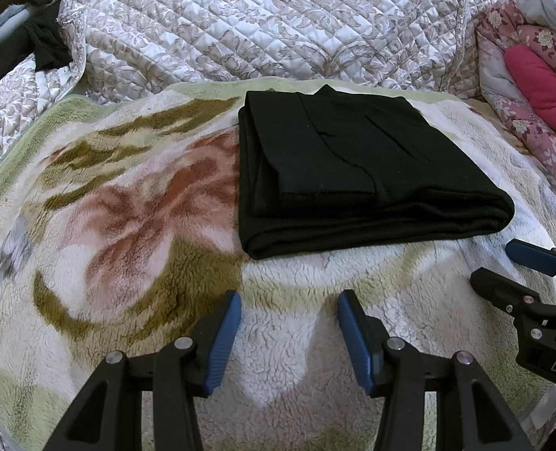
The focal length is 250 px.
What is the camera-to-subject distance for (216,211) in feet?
0.49

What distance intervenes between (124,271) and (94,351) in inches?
2.23

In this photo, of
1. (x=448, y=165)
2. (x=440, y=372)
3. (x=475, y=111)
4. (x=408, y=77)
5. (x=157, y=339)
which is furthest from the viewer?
(x=408, y=77)

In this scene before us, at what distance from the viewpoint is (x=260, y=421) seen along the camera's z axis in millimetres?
78

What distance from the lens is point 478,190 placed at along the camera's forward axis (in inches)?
4.78

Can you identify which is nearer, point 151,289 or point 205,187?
point 151,289

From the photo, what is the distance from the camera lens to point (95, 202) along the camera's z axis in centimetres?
16.9

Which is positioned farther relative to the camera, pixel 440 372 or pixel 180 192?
pixel 180 192

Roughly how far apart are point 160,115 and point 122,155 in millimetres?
77

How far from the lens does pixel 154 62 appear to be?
307 mm

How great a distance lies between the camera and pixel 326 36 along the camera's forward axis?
0.31 metres

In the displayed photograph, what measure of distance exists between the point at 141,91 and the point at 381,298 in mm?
477

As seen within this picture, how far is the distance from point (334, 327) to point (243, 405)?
0.184 ft

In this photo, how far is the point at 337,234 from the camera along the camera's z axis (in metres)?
0.13

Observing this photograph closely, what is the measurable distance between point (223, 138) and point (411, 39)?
42.2 cm

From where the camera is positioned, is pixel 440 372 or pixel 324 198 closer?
pixel 440 372

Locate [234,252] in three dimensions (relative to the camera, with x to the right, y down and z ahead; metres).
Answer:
(-0.024, 0.015, 0.133)

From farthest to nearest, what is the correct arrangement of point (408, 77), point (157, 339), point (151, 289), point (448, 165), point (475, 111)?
1. point (408, 77)
2. point (475, 111)
3. point (448, 165)
4. point (151, 289)
5. point (157, 339)

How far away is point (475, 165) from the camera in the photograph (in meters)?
0.16

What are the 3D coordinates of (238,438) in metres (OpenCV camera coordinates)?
(-0.018, 0.090, 0.072)

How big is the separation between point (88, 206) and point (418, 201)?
0.25 meters

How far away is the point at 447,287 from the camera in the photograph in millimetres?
113

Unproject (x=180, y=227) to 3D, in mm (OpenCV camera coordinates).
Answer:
(-61, 1, 146)
